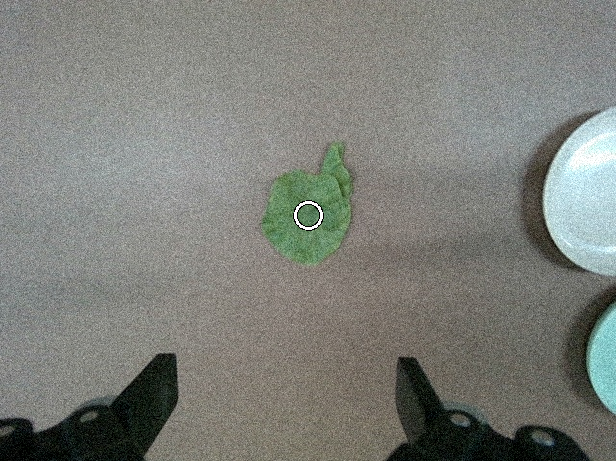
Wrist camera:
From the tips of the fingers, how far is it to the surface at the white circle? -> ~0.297 m.
